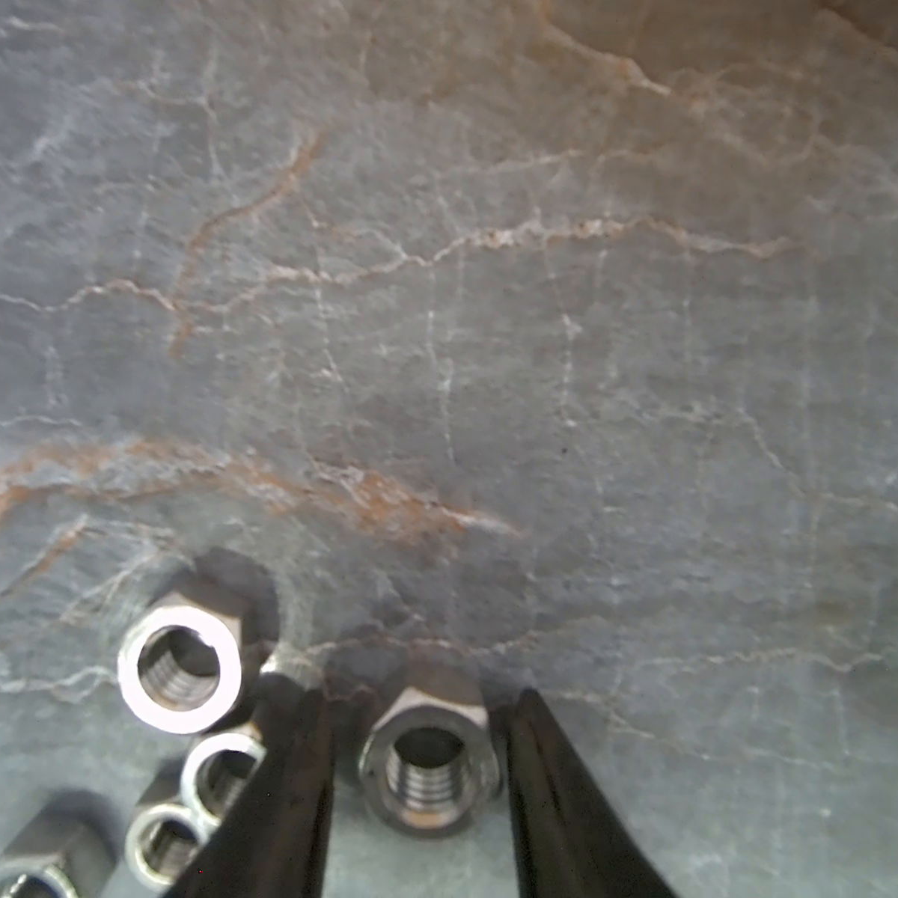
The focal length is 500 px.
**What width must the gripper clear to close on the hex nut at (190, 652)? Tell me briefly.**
About 2.2 centimeters, judging by the image.

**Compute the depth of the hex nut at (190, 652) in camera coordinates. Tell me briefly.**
Approximately 9.4 centimeters.

